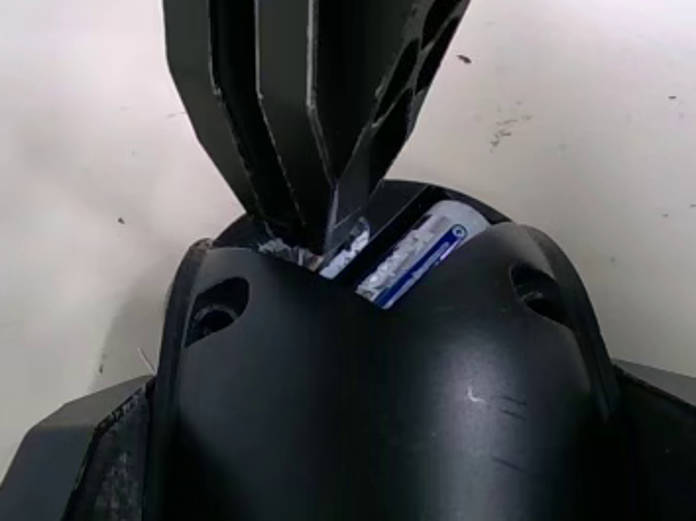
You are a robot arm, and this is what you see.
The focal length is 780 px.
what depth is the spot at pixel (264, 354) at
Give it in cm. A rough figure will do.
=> 9 centimetres
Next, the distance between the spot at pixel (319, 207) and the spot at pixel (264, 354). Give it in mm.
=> 20 millimetres
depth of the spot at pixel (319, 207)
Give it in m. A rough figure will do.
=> 0.10 metres
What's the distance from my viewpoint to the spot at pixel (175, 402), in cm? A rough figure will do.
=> 9 centimetres
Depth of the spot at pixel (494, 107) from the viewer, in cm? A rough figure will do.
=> 16 centimetres
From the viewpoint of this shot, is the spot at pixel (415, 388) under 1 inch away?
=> no
